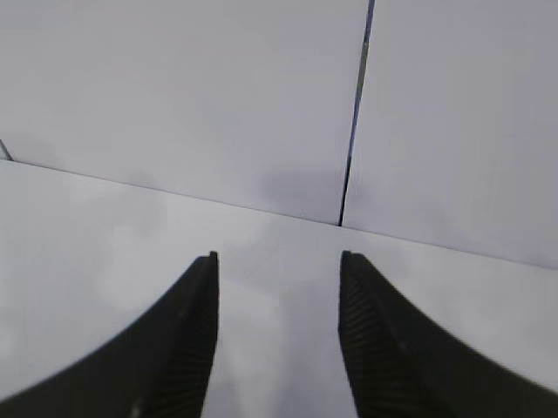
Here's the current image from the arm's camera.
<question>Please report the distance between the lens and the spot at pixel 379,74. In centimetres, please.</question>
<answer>30.2</answer>
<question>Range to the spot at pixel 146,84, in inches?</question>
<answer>14.8</answer>
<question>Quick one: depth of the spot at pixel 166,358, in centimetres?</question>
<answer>7.1</answer>
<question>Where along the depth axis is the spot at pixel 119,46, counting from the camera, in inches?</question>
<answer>13.9</answer>
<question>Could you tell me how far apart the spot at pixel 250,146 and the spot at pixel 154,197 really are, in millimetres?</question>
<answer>143</answer>
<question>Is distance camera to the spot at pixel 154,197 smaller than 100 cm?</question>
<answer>yep</answer>
